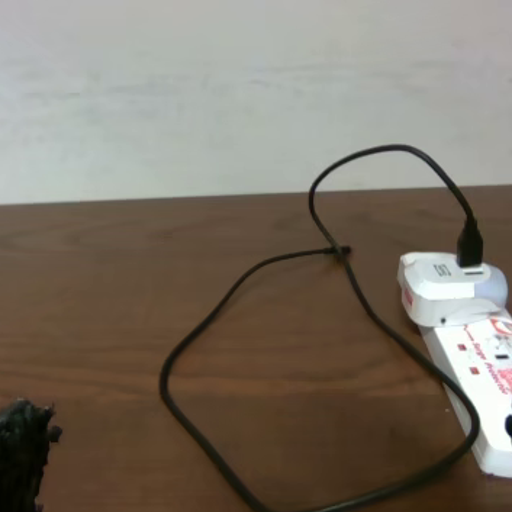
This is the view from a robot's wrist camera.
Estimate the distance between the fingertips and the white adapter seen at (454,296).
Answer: ~26.6 cm
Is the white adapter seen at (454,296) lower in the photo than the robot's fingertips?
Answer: no
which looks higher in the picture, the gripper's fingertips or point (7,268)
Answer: point (7,268)
